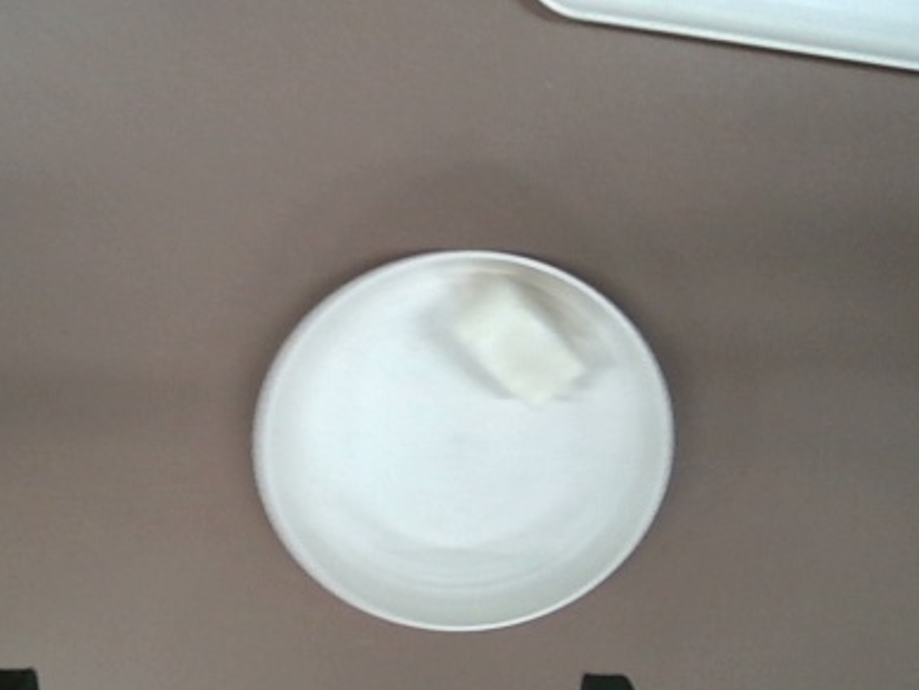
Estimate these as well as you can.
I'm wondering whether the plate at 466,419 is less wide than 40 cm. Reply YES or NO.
YES.
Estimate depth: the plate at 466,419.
The plate at 466,419 has a depth from the camera of 45.8 cm.
